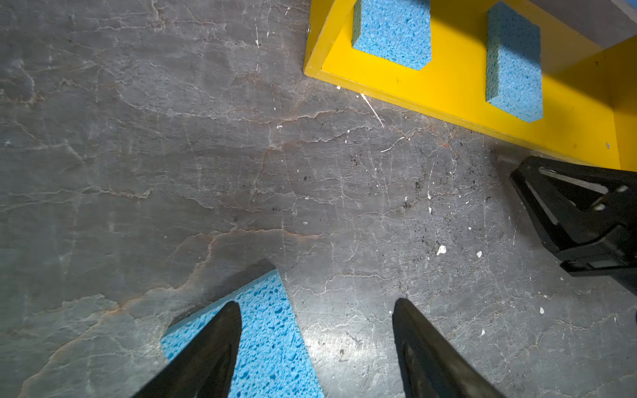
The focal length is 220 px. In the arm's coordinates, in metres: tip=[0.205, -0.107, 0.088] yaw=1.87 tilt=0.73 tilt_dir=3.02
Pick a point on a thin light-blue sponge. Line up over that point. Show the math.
Thin light-blue sponge: at (273, 368)
Where the gripper would land: (286, 284)
Offset right in the picture ≈ -0.007 m
Offset up in the picture ≈ -0.050 m
Picture right, in the arm's axes = (cos(yaw), sin(yaw)) = (cos(1.87), sin(1.87)) = (-0.295, 0.956)
Picture up, in the arm's axes = (-sin(yaw), cos(yaw)) = (-0.956, -0.295)
Move = offset right * picture right + offset up * picture up = -0.007 * (-0.295, 0.956) + (-0.050) * (-0.956, -0.295) = (0.050, 0.008) m
New position = tip + move = (0.205, -0.107) + (0.050, 0.008) = (0.255, -0.099) m
Distance to move = sqrt(0.050^2 + 0.008^2) = 0.051 m
Already lined up (within 0.02 m)? 0.051 >= 0.02, so no
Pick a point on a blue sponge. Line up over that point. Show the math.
Blue sponge: at (514, 68)
Where the gripper would land: (286, 284)
Offset right in the picture ≈ 0.256 m
Offset up in the picture ≈ 0.206 m
Picture right, in the arm's axes = (cos(yaw), sin(yaw)) = (cos(1.87), sin(1.87)) = (-0.295, 0.956)
Picture up, in the arm's axes = (-sin(yaw), cos(yaw)) = (-0.956, -0.295)
Move = offset right * picture right + offset up * picture up = 0.256 * (-0.295, 0.956) + 0.206 * (-0.956, -0.295) = (-0.272, 0.184) m
New position = tip + move = (0.205, -0.107) + (-0.272, 0.184) = (-0.067, 0.077) m
Distance to move = sqrt((-0.272)^2 + 0.184^2) = 0.328 m
Already lined up (within 0.02 m)? 0.328 >= 0.02, so no
